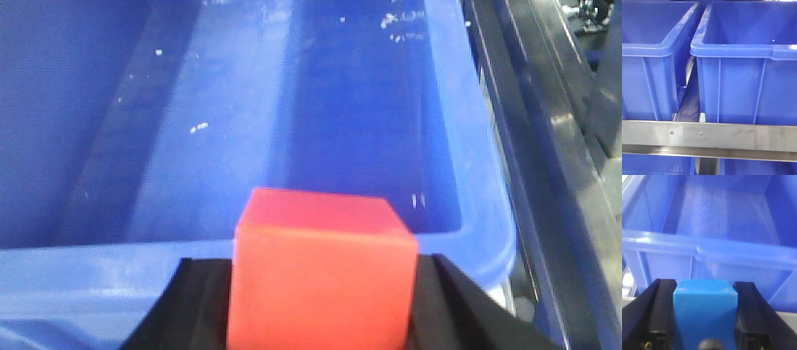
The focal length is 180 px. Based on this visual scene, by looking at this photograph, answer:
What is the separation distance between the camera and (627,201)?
24.6 centimetres

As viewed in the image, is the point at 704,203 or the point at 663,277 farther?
the point at 704,203

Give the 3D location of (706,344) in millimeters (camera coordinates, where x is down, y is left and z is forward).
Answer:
(45, 2, 102)

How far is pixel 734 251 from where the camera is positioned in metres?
0.216

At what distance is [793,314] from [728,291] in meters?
0.305

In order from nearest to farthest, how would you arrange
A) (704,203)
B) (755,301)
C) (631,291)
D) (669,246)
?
(755,301), (669,246), (631,291), (704,203)

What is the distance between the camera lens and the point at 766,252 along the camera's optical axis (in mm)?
221

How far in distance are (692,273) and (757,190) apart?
1.626 feet

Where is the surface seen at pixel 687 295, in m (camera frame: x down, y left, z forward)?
(0.017, 0.011, 0.093)

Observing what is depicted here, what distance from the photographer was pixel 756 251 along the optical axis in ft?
0.722

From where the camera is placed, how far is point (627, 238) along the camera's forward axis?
20.3 centimetres

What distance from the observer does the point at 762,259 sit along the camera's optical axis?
21.6 centimetres

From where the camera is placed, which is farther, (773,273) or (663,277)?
(663,277)

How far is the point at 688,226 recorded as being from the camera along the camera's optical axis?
485 millimetres

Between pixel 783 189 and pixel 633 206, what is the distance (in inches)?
16.48

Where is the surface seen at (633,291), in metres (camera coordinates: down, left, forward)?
(0.059, 0.153, 0.358)

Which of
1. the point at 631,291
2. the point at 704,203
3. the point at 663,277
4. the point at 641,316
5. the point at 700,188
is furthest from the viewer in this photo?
the point at 700,188

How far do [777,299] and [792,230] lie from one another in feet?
0.651

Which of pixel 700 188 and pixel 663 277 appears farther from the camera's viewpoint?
pixel 700 188

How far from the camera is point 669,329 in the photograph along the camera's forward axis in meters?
0.083

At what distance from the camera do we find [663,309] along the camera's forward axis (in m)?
0.089

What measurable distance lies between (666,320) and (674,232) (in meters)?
0.401
